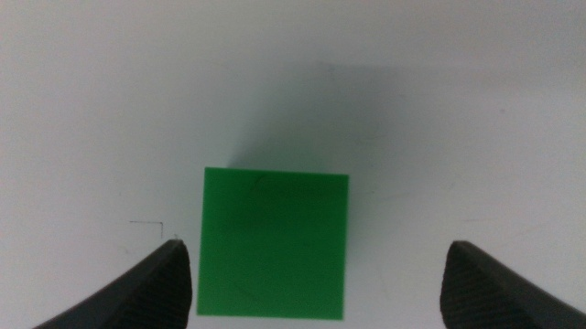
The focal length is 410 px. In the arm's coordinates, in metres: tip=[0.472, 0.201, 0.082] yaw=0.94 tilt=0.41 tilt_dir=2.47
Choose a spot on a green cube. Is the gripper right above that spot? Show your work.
Green cube: at (273, 254)
Going straight down, the gripper lands at: (310, 258)
Gap right in the picture ≈ -0.013 m
Gap up in the picture ≈ 0.001 m
Picture right, in the arm's axes = (cos(yaw), sin(yaw)) = (cos(0.94), sin(0.94)) = (0.590, 0.808)
Picture up, in the arm's axes = (-sin(yaw), cos(yaw)) = (-0.808, 0.590)
Move = gap right * picture right + gap up * picture up = -0.013 * (0.590, 0.808) + 0.001 * (-0.808, 0.590) = (-0.008, -0.010) m
New position = tip + move = (0.472, 0.201) + (-0.008, -0.010) = (0.464, 0.191) m
Distance to move = sqrt((-0.008)^2 + (-0.010)^2) = 0.013 m
Lined up (within 0.02 m)? 0.013 < 0.02, so yes
